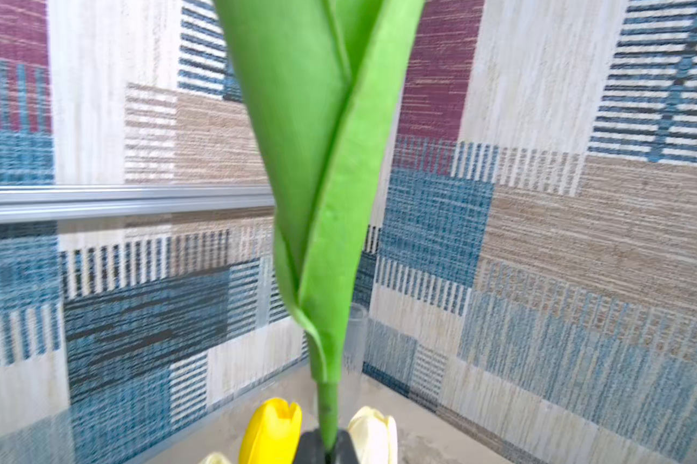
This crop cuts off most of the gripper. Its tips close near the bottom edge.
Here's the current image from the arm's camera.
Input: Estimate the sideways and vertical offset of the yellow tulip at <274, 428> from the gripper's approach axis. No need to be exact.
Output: left 3 centimeters / down 10 centimeters
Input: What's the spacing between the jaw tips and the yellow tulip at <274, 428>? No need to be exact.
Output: 13 centimeters
